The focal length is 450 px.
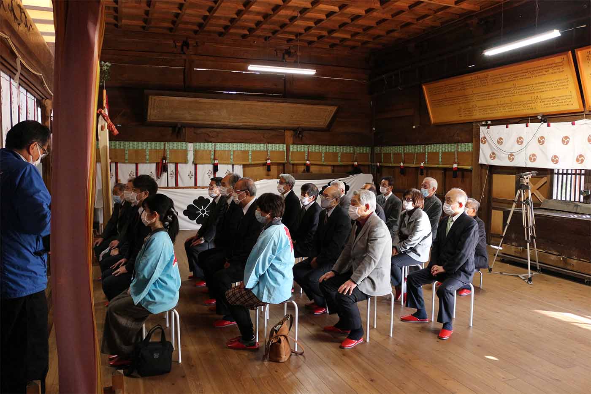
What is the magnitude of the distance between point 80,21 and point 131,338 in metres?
2.66

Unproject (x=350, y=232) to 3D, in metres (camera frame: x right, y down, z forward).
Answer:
(0.60, 0.38, 4.86)

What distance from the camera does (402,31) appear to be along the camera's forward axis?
1038 centimetres

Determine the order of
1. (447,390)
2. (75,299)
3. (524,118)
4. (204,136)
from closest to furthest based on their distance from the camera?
(75,299) → (447,390) → (524,118) → (204,136)

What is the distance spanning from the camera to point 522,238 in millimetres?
7277

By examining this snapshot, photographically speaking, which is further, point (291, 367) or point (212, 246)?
point (212, 246)

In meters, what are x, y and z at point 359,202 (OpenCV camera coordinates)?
(0.62, 0.06, 4.33)

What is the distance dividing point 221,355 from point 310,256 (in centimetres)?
182

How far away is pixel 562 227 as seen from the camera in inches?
264

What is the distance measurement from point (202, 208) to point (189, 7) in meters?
4.08

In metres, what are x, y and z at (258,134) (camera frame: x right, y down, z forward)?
(-0.98, -1.64, 11.80)

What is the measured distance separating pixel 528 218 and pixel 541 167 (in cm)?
137

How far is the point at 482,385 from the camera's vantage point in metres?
3.49

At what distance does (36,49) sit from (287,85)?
25.5ft

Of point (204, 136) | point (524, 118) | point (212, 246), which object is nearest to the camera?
point (212, 246)

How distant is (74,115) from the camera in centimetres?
187

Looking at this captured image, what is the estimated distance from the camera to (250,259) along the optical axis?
155 inches

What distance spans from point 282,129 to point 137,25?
4.26 m

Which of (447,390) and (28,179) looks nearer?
(28,179)

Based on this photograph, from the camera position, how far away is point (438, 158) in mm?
10375

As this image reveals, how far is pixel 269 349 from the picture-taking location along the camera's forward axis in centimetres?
387

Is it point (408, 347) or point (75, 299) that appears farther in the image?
point (408, 347)

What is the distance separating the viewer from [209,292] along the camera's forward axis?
571 centimetres
